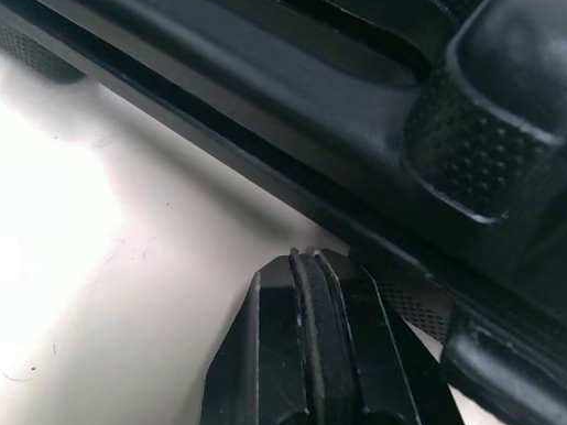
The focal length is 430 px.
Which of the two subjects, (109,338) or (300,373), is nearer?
(300,373)

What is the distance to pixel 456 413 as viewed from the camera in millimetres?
57

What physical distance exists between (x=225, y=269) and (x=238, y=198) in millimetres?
19

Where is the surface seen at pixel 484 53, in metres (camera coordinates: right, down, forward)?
(0.025, -0.020, 0.055)

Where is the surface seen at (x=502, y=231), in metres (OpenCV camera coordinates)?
(0.029, 0.003, 0.057)

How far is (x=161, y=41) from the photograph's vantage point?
0.223 feet

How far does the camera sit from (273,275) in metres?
0.074

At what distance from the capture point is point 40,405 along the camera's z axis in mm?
85

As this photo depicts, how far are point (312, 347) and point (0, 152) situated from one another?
10.2 cm

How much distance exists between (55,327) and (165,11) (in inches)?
2.72

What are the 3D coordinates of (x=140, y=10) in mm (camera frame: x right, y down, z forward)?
(-23, -32, 68)

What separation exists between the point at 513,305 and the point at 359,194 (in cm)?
2.7

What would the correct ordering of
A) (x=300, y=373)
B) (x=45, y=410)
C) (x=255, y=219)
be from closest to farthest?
(x=300, y=373) < (x=45, y=410) < (x=255, y=219)

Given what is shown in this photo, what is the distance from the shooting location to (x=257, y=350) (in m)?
0.060

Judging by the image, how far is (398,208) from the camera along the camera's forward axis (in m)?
0.061

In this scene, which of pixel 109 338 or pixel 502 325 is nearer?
pixel 502 325

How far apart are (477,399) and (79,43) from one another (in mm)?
94

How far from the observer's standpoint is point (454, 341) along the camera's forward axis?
63 mm

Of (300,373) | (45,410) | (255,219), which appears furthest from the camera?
(255,219)

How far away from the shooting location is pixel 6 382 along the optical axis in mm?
86

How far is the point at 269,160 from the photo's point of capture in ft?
0.239

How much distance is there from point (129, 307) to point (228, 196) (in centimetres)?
3.5

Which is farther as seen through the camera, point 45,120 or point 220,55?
point 45,120
